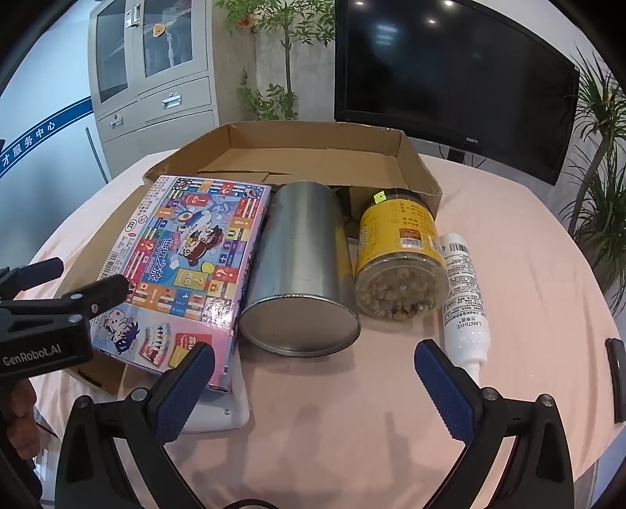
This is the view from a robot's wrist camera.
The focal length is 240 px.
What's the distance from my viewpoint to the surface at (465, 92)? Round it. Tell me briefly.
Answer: Roughly 51 cm from the viewpoint.
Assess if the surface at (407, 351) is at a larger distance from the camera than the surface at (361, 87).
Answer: No.
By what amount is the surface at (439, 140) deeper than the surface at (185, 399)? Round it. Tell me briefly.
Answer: Roughly 60 cm.
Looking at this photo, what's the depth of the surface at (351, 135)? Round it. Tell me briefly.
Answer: Around 44 cm.
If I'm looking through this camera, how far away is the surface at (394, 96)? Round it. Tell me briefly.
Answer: Approximately 61 cm.
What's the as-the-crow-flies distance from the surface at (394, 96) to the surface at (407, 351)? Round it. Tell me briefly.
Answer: It's about 79 cm.
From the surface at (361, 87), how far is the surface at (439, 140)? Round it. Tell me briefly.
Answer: 33 cm
